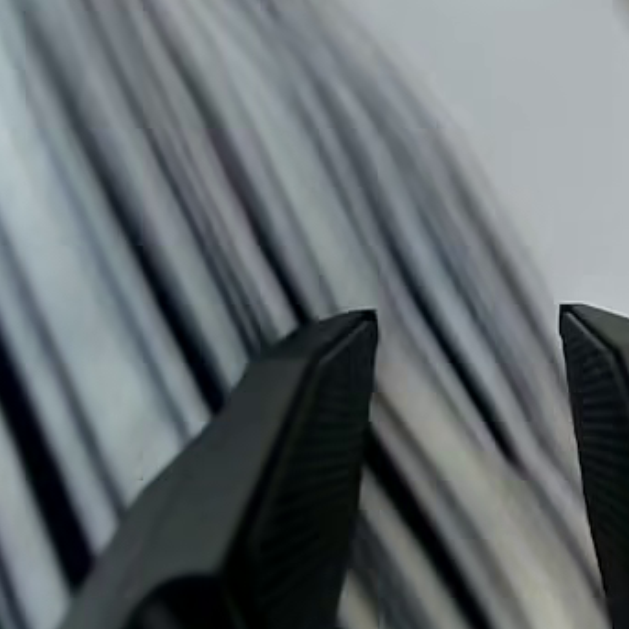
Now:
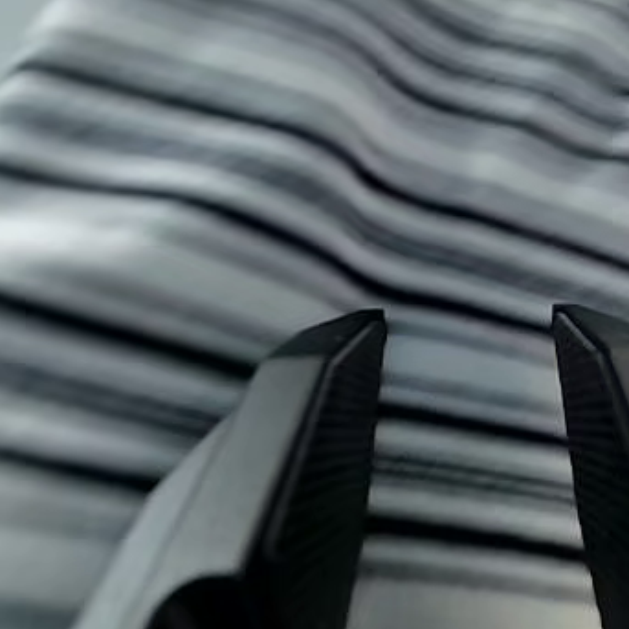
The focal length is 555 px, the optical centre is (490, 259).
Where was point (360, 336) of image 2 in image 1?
on the gripper
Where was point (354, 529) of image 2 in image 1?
on the gripper
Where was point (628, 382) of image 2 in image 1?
on the gripper
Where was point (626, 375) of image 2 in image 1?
on the gripper
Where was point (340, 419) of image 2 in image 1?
on the gripper
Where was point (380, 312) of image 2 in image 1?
on the gripper
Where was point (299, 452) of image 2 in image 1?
on the gripper
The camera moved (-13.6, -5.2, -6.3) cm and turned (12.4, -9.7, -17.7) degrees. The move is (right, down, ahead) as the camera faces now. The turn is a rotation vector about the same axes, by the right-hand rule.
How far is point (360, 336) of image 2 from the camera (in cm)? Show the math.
Match in image 1: it moves with the camera, so can't triangulate
Depth by eye: about 8.5 cm
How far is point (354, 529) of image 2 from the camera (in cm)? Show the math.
Match in image 1: it moves with the camera, so can't triangulate
Depth by eye: about 7.9 cm
